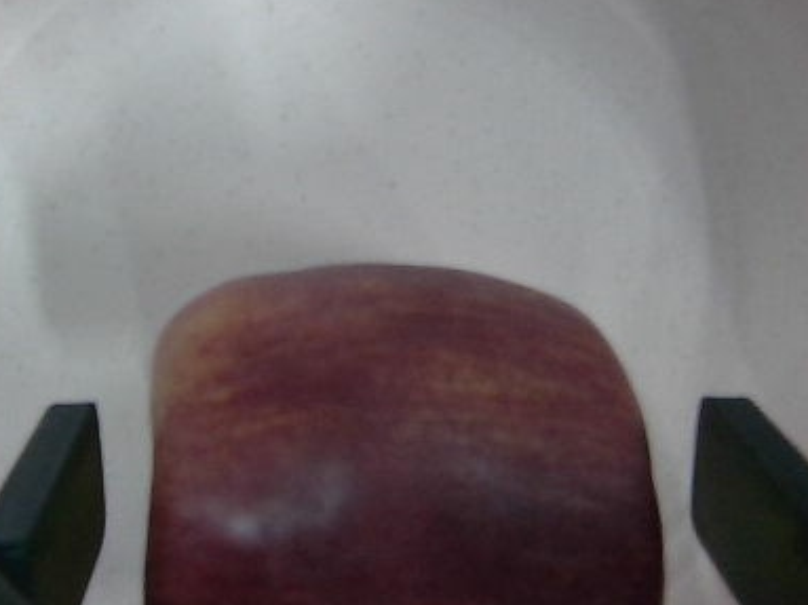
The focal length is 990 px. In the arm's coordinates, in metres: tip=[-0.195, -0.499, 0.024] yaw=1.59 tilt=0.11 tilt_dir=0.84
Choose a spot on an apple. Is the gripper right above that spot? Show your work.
Apple: pixel (404, 496)
Going straight down, the gripper lands at: (396, 425)
Error right in the image ≈ -0.004 m
Error up in the image ≈ 0.014 m, ignoring height (the point only appears below the landing spot because of the viewpoint)
Image right, in the arm's axes = (cos(yaw), sin(yaw)) = (cos(1.59), sin(1.59)) = (-0.019, 1.000)
Image up, in the arm's axes = (-sin(yaw), cos(yaw)) = (-1.000, -0.019)
Move = error right · image right + error up · image up = -0.004 · (-0.019, 1.000) + 0.014 · (-1.000, -0.019) = (-0.014, -0.004) m
Goal = tip + move = (-0.195, -0.499) + (-0.014, -0.004) = (-0.209, -0.503) m
Distance to move = √((-0.014)² + (-0.004)²) = 0.015 m
Lined up (within 0.02 m)? 0.015 < 0.02, so yes
